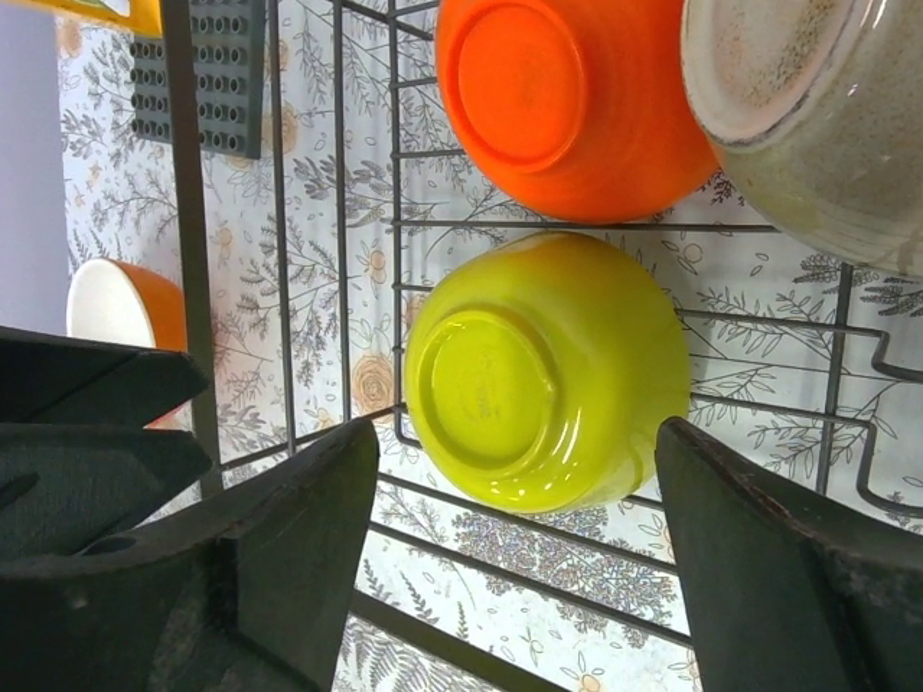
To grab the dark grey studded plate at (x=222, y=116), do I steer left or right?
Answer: Left.
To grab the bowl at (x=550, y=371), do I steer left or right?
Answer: Right.
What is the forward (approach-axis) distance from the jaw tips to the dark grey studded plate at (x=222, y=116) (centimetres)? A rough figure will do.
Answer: 26 cm.
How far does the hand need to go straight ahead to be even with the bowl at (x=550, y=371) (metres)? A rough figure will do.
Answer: 0.04 m.
